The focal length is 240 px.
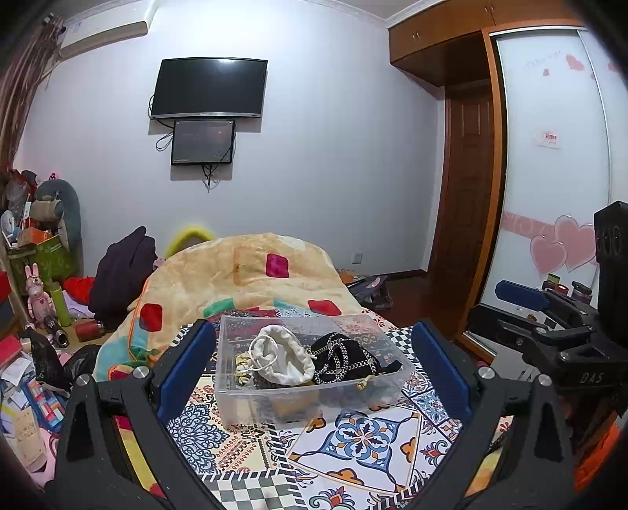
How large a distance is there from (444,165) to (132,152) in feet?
8.690

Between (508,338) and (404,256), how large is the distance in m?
2.327

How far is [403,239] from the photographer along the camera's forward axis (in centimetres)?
221.3

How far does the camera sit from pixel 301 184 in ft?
5.474

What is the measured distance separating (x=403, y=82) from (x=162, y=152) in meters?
2.082

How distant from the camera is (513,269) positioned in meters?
0.973

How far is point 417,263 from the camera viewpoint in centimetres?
240.1

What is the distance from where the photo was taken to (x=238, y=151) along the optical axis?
142.5cm

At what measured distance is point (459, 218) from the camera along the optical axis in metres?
1.924

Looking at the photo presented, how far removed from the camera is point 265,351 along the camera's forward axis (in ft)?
0.850

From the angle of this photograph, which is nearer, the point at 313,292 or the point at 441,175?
the point at 313,292

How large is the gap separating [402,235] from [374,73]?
1.517 metres

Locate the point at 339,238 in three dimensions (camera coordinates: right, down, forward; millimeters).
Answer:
(198, -122, 1930)

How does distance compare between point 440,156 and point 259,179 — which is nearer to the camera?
point 259,179

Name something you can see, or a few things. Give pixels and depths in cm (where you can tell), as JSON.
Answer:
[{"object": "quilt", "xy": [243, 275], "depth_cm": 78.3}, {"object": "cream-white drawstring pouch", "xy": [281, 359], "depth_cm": 26.7}, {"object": "bedcover", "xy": [365, 443], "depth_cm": 22.9}, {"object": "black pouch", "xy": [345, 359], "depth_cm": 30.7}, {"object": "clear plastic bin", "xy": [314, 396]}, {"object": "wardrobe door", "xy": [557, 165]}]

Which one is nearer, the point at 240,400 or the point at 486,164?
the point at 240,400

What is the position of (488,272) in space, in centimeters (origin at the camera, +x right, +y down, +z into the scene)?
(101.6, 10.8, 113.9)

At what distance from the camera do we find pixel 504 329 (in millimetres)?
101
